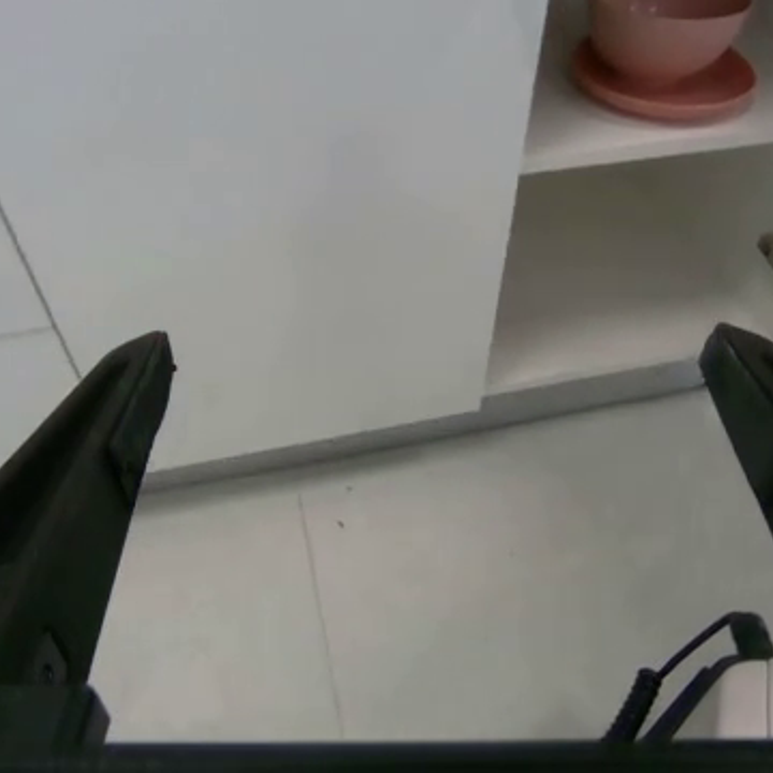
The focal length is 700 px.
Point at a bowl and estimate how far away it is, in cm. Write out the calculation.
Location: (660, 39)
Opposite edges: (593, 42), (731, 42)
Apparent span = 731 − 593 = 138 px
True span ≈ 11.6 cm
Depth = focal length × true span ÷ apparent span = 700 × 11.6 ÷ 138 = 58.8 cm
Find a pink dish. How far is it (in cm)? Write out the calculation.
Location: (711, 95)
Opposite edges: (577, 78), (755, 89)
Apparent span = √((755 − 577)² + (89 − 78)²) = 178 px
True span ≈ 15.9 cm
Depth = focal length × true span ÷ apparent span = 700 × 15.9 ÷ 178 = 62.5 cm
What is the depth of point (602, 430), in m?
0.89
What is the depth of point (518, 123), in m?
0.52
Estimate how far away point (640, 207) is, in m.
0.97
